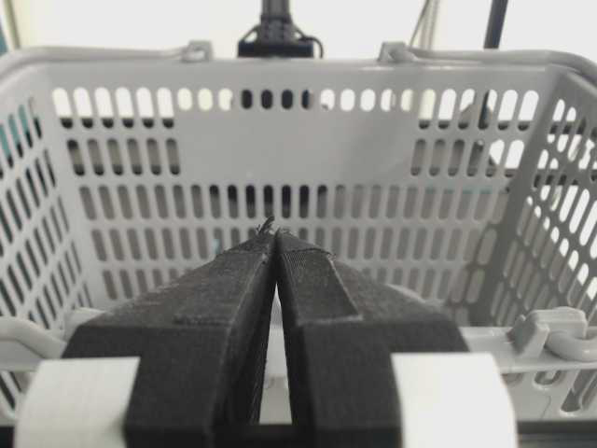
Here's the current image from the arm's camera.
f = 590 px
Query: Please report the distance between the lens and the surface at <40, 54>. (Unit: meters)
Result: 0.401 metres.
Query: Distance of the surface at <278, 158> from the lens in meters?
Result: 0.473 metres.
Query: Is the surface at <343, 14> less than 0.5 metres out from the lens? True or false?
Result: False.
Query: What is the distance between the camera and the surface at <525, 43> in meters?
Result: 1.064 metres.
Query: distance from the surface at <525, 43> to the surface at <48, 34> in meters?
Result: 0.840 metres.
